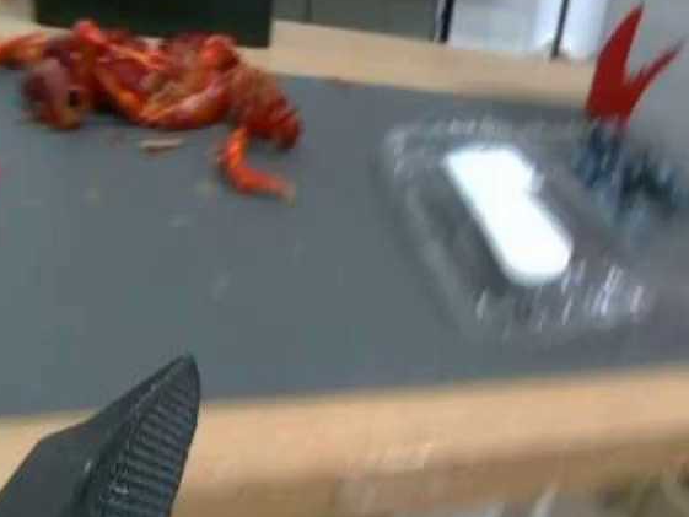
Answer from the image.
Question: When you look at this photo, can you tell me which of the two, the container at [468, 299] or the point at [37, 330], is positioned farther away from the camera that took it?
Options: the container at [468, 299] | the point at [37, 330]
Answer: the container at [468, 299]

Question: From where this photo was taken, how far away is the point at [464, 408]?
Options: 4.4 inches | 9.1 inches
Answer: 9.1 inches

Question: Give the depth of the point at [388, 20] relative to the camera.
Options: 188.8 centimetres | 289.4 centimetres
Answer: 289.4 centimetres

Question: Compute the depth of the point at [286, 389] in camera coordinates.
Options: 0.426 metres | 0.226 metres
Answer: 0.226 metres

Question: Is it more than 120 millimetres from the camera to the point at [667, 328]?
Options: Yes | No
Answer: Yes

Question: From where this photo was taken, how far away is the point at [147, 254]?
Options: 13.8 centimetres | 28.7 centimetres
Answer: 28.7 centimetres

